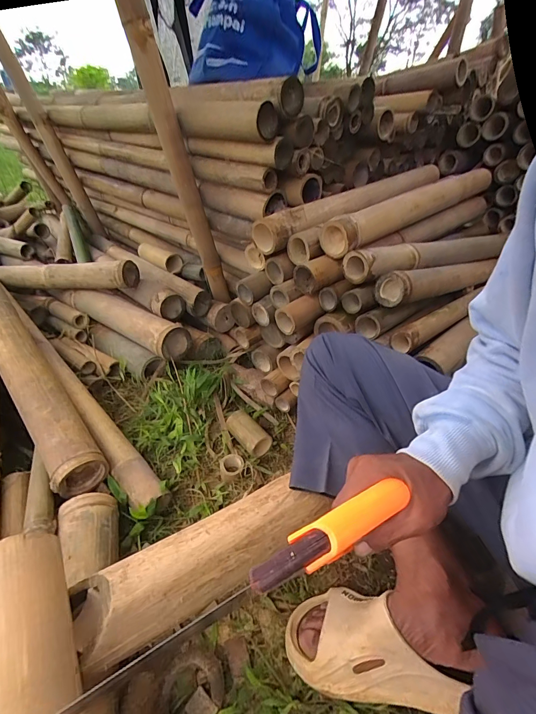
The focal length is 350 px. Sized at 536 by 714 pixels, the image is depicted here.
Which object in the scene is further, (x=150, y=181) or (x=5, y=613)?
(x=150, y=181)

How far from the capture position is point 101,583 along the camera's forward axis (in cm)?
38.3

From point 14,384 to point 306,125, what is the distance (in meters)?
0.767

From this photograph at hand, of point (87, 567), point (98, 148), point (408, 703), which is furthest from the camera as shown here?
point (98, 148)

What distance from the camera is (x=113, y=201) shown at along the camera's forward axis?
4.541 ft

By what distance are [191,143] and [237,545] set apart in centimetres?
81.6

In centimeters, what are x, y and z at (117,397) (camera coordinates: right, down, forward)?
(-37.9, 10.2, 87.4)

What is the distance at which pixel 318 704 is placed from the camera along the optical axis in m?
0.416

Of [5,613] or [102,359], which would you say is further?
[102,359]

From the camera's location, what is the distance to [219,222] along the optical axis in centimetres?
92.2

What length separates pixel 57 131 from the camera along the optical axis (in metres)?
1.226

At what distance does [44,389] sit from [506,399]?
2.433 ft

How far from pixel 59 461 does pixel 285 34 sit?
0.946 metres

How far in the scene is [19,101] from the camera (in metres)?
1.362

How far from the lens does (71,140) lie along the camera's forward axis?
124.1 cm

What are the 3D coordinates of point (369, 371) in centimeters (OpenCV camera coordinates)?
(14.6, 2.0, 50.0)

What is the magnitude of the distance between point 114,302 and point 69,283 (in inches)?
7.24

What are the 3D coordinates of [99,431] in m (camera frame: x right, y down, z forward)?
(-0.329, 0.145, 0.679)

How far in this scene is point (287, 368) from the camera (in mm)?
762

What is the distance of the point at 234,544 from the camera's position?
430 mm

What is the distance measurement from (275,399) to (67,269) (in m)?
0.742

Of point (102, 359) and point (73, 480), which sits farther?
point (102, 359)

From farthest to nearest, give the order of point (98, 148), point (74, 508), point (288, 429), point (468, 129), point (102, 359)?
point (98, 148), point (468, 129), point (102, 359), point (288, 429), point (74, 508)
